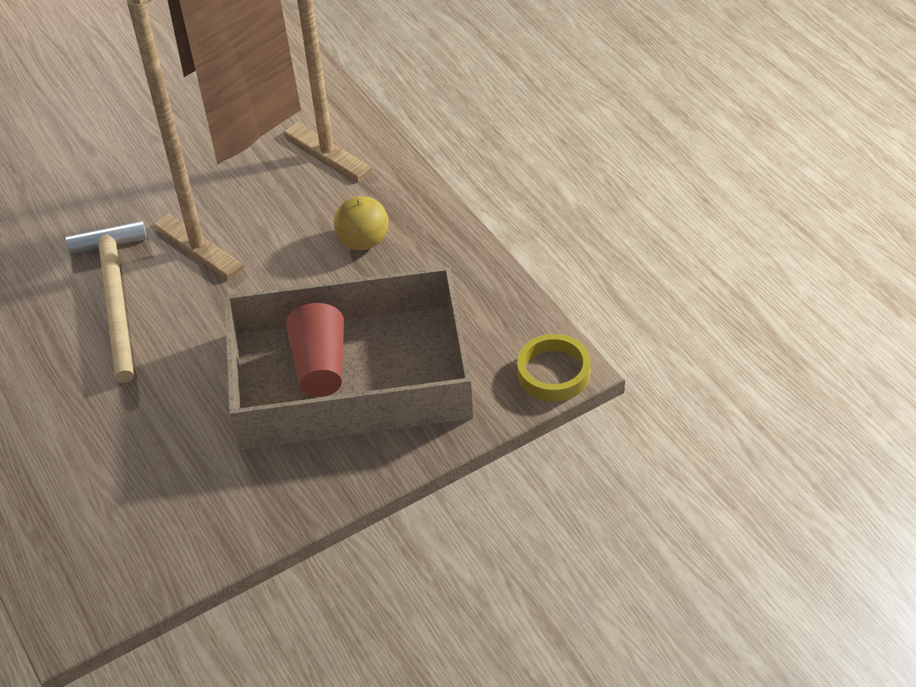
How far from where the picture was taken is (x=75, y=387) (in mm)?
1983

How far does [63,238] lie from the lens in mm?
2168

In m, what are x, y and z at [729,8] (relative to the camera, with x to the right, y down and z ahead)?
(0.633, -0.781, 3.502)

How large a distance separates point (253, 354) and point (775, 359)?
3.882ft

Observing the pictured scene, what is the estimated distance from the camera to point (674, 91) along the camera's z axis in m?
3.320

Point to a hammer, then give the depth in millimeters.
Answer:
(112, 286), 2065 millimeters

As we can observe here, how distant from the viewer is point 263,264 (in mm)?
2115

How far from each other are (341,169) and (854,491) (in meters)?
1.073

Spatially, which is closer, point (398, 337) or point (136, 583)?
point (136, 583)

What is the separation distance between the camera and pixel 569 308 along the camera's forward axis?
2.914m

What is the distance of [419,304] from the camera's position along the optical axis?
2.031 meters

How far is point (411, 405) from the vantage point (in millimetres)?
1882

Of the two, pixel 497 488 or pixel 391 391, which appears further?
pixel 497 488

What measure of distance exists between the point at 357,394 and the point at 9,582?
0.471 m

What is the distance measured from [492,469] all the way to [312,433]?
2.691 feet

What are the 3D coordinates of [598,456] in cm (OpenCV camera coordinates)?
(25.0, 20.1, 267.9)

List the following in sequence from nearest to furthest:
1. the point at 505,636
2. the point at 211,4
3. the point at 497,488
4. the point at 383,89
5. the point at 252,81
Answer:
the point at 211,4
the point at 252,81
the point at 505,636
the point at 497,488
the point at 383,89

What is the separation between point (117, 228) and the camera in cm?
213.8
